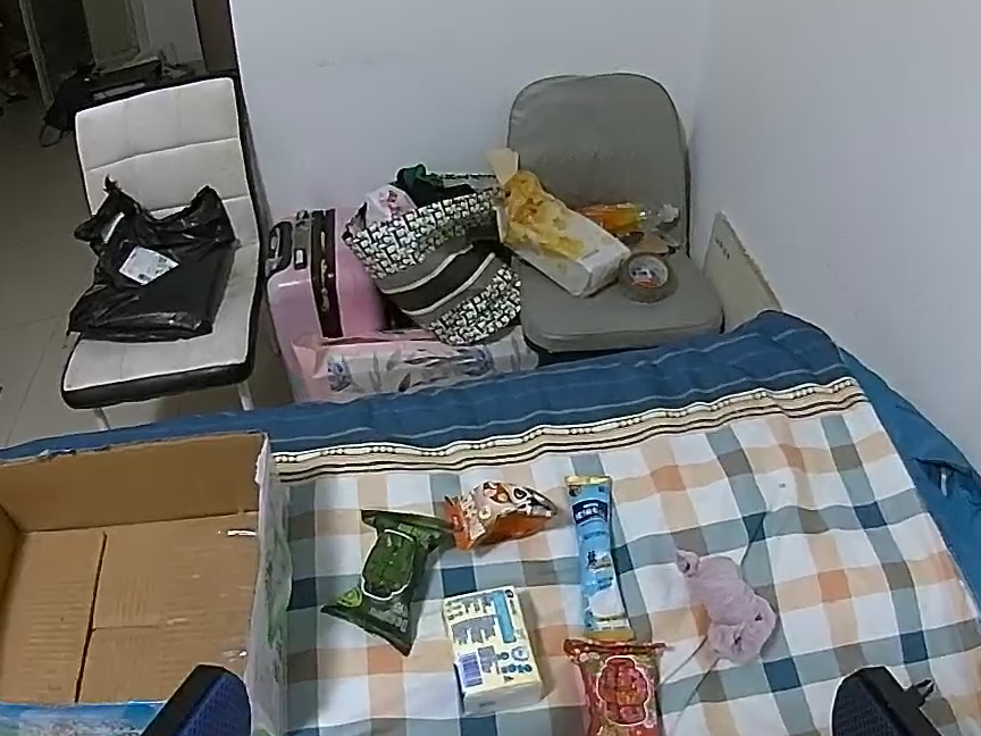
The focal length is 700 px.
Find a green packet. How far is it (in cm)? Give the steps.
Location: (385, 603)
Opposite edges: (366, 630), (414, 515)
Apparent size = sqrt((414 - 366)^2 + (630 - 515)^2) = 125 px
Actual size: about 10.7 cm
Distance = focal length * actual size / apparent size = 700 * 10.7 / 125 = 59.9 cm
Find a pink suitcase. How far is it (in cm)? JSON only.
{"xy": [321, 295], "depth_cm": 128.8}
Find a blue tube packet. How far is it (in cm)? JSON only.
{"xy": [593, 501], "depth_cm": 64.9}
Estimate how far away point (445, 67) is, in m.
1.24
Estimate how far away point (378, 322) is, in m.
1.36
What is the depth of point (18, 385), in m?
1.71
